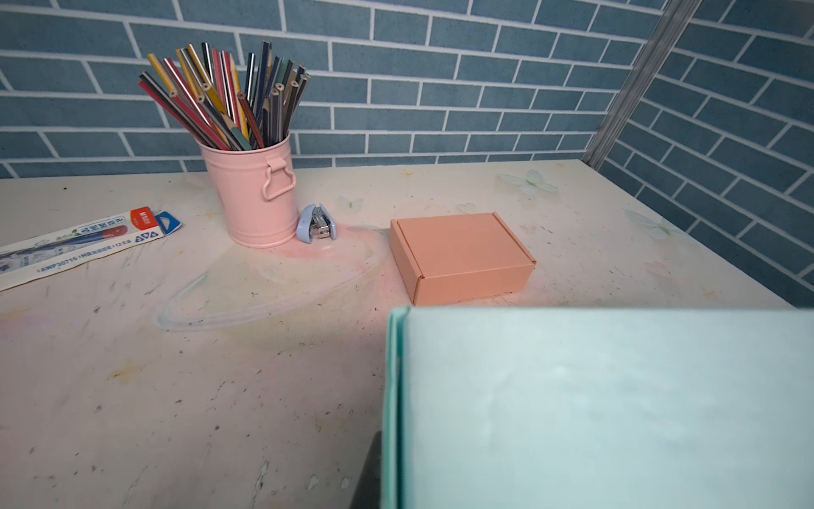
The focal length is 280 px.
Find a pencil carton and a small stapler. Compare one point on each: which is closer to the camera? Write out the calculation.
Pencil carton: pixel (111, 237), depth: about 32.5 cm
Small stapler: pixel (318, 225), depth: about 38.5 cm
Comparison: 32.5 < 38.5
Answer: pencil carton
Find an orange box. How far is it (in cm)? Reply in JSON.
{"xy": [462, 258], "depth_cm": 32.9}
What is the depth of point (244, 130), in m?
0.284
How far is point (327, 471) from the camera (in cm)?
21.4
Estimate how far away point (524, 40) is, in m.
0.509
